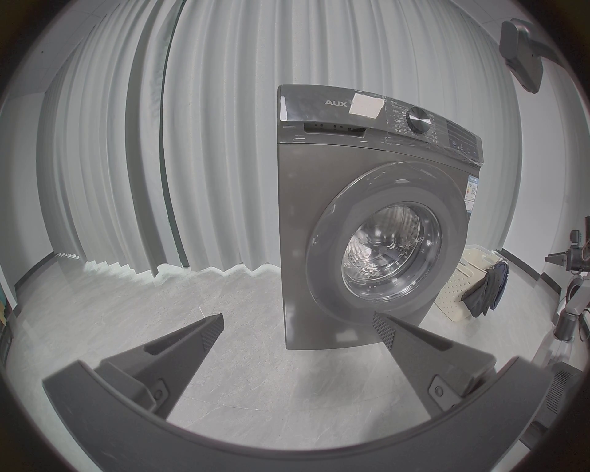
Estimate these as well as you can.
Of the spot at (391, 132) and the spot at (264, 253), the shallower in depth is the spot at (391, 132).
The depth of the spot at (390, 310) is 428mm.
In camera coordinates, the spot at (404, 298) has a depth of 416mm.
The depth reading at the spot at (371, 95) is 235mm.
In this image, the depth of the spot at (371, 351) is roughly 545mm.
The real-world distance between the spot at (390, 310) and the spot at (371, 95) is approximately 569mm.
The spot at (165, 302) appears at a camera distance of 747mm.
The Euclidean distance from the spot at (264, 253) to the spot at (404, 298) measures 841mm.
